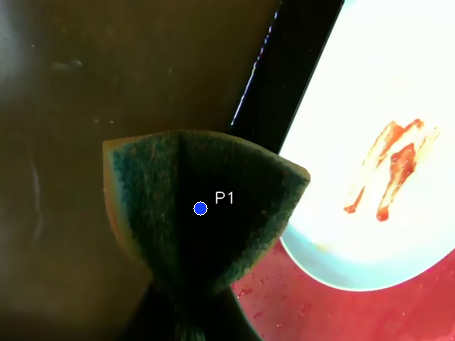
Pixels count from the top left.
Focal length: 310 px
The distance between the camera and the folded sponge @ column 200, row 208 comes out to 0.08 metres.
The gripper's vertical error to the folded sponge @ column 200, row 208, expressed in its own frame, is 0.03 metres up.
